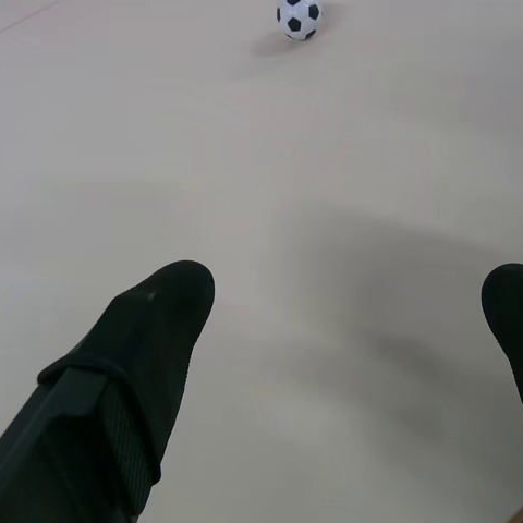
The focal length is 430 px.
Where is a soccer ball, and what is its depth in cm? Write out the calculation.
Location: (299, 16)
Edge pixels: (278, 20), (319, 20)
Size in pixels = 319 − 278 = 41 px
True size ≈ 2.3 cm
Depth = focal length × true size / size in pixels = 430 × 2.3 / 41 = 24.1 cm
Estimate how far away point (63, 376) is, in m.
0.061
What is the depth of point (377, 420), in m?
0.123
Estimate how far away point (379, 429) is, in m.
0.121
